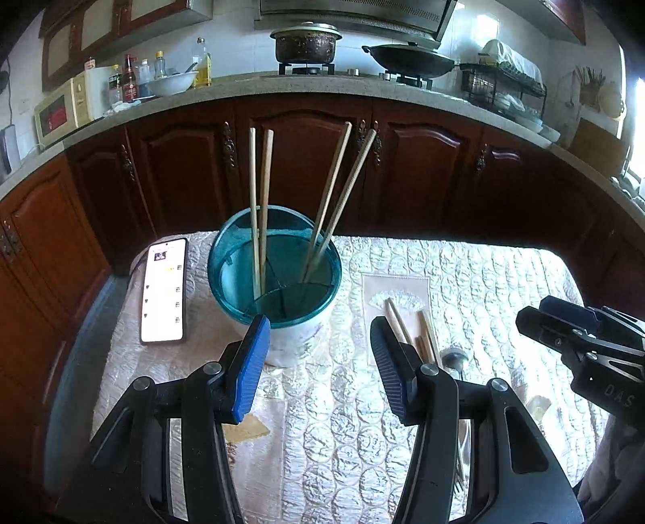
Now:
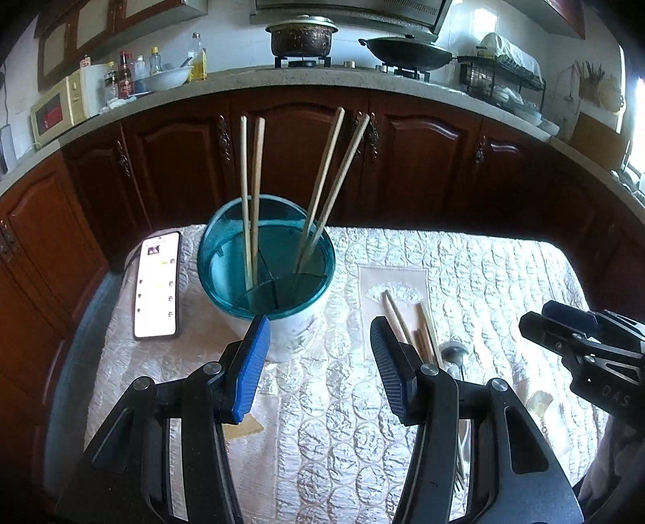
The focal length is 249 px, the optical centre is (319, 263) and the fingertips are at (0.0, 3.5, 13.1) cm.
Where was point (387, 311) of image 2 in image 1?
[389, 317]
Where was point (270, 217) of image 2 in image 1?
[278, 226]
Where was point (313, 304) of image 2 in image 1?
[320, 313]
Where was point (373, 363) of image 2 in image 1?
[376, 368]
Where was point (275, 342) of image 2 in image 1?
[283, 348]
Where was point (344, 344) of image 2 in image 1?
[348, 350]
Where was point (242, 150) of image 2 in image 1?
[251, 160]
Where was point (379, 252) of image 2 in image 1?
[382, 260]
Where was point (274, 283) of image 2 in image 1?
[282, 292]
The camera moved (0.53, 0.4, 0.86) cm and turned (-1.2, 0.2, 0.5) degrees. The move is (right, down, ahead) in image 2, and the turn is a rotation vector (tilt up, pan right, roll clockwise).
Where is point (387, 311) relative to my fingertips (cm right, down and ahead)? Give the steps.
Match in image 1: (389, 317)
Lens distortion: small
Corrected for the turn = (389, 317) rotated by (1.2, -0.2, -0.5) degrees = (388, 311)
Disparity in x = 388 − 387 = 1 px, too small to triangulate
Depth by eye ≈ 30.9 cm
Right of the camera ≈ 8.8 cm
Down from the camera ≈ 6.2 cm
Offset = (right, down, depth) − fingertips = (8.8, 6.2, 30.9) − (0.0, 3.5, 13.1) = (8.8, 2.7, 17.8) cm
If I closed now, would that point be between the fingertips? no
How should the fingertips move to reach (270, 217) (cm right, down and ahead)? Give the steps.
Match in image 1: (278, 226)
Lens distortion: small
Corrected for the turn = (278, 226) rotated by (1.2, -0.2, -0.5) degrees = (277, 221)
Disparity in x = 277 − 270 = 7 px, too small to triangulate
Depth by eye ≈ 24.6 cm
Right of the camera ≈ -4.9 cm
Down from the camera ≈ -4.7 cm
Offset = (right, down, depth) − fingertips = (-4.9, -4.7, 24.6) − (0.0, 3.5, 13.1) = (-4.9, -8.2, 11.5) cm
If I closed now, would that point be between the fingertips? no
